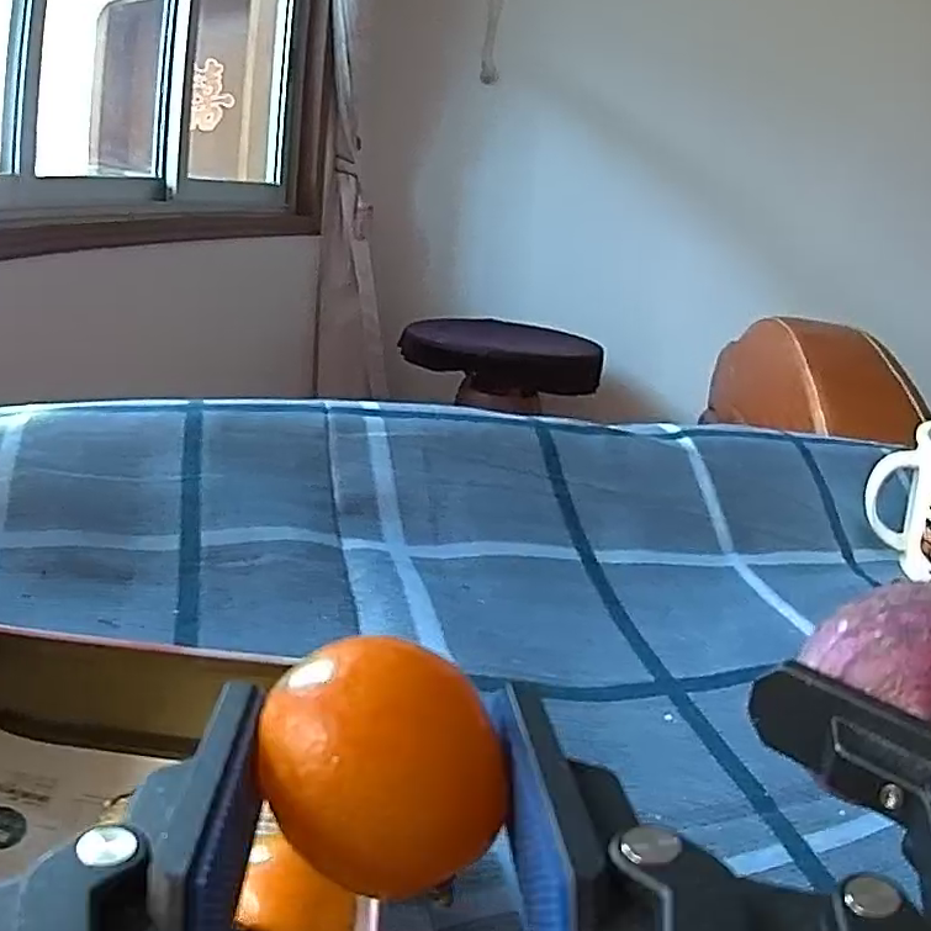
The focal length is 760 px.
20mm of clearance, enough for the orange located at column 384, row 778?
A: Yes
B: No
B

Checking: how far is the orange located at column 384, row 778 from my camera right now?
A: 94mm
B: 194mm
A

